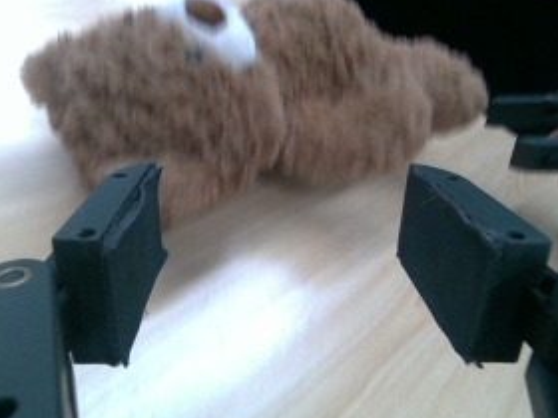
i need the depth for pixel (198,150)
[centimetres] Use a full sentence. From the lens, pixel (198,150) is about 24.2 centimetres away.
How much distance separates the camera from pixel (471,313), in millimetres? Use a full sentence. The camera is separated from pixel (471,313) by 82 millimetres.
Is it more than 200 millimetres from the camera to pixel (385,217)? yes
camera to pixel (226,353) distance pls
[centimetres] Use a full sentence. The distance between the lens and pixel (226,353) is 21.8 centimetres.
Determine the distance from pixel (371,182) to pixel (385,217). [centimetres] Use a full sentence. The real-world distance between pixel (371,182) and pixel (385,217) is approximately 4.1 centimetres.
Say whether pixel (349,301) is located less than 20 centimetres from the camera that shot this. no
